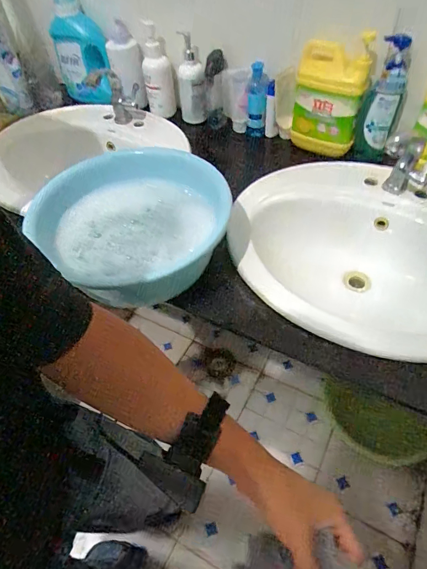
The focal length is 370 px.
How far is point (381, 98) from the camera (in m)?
0.73
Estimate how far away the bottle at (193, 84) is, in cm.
95.9
